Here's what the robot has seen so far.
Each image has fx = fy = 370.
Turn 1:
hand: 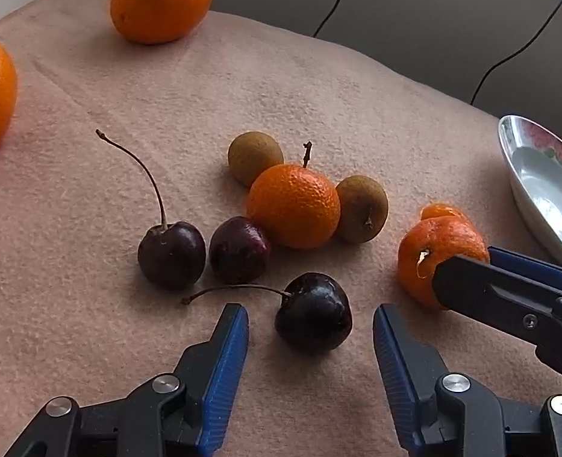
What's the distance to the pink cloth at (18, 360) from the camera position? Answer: 9.2cm or so.
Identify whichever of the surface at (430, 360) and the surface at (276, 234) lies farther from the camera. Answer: the surface at (276, 234)
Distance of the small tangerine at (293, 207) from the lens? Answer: Around 13.8cm.
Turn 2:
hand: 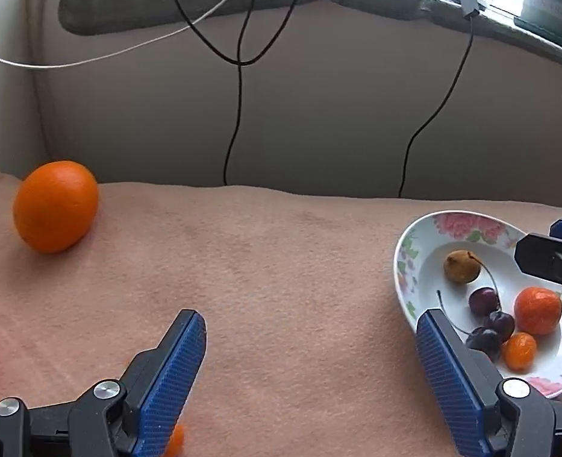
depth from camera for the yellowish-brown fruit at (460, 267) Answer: Maybe 25.8cm.
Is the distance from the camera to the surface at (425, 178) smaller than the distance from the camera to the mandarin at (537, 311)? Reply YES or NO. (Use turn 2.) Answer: NO
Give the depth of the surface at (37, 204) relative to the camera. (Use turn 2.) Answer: 22.1cm, roughly.
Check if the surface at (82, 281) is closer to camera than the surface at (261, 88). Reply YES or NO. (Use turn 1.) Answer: YES
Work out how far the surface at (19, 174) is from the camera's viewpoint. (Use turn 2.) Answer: 37.0cm from the camera.
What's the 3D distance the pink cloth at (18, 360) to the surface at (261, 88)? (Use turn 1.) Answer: They're about 19.6cm apart.
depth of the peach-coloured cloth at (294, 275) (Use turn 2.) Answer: About 26.6cm from the camera.
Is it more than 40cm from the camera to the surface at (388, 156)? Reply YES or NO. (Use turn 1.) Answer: NO
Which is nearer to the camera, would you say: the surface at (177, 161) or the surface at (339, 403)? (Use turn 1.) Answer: The nearer one is the surface at (339, 403).
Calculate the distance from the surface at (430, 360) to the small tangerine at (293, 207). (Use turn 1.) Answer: ~7.6cm
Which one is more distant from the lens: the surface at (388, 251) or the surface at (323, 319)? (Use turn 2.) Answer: The surface at (388, 251).
